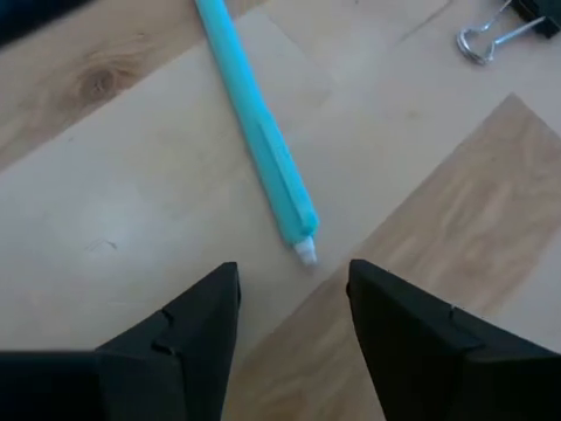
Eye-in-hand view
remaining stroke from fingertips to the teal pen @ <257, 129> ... 0.9in
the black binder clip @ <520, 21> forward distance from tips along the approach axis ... 3.0in
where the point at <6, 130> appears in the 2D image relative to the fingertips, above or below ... above
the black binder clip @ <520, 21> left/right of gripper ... right
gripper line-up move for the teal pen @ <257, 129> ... left by 0.4in / up by 1.6in
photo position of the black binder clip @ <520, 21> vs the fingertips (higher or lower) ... higher
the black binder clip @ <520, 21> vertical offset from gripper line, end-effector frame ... up by 3.0in
